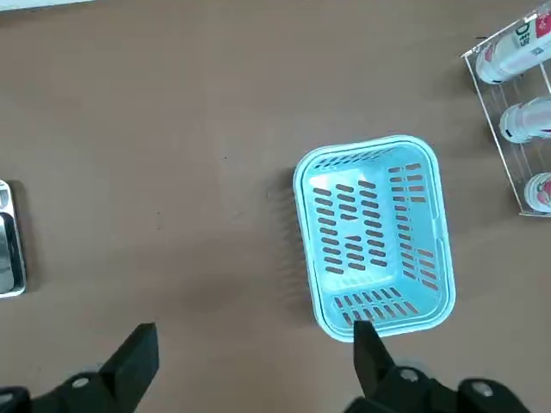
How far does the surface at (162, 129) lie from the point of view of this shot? I'd say 58.7 cm.
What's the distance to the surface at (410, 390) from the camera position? That's 8.9 cm.
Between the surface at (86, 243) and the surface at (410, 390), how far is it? That's roughly 63.0 cm.
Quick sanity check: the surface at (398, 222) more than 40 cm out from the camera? Yes.
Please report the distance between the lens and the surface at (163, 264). It's about 59.9 cm away.
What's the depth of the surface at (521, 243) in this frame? 61.2 cm.
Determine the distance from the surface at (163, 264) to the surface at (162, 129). I'd say 24.1 cm.
